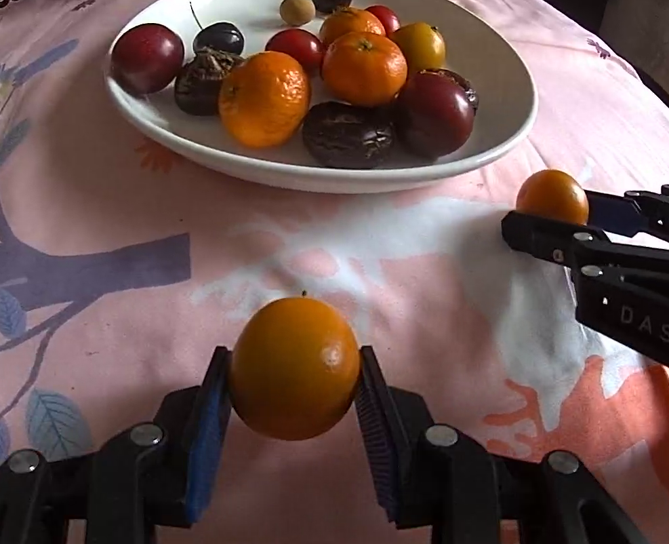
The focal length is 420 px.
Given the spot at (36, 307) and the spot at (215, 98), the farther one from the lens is the spot at (215, 98).
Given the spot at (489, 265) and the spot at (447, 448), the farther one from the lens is the spot at (489, 265).
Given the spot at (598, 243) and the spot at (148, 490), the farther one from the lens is the spot at (598, 243).
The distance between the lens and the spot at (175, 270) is 16 cm.
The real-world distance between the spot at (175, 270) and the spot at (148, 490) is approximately 11 cm.
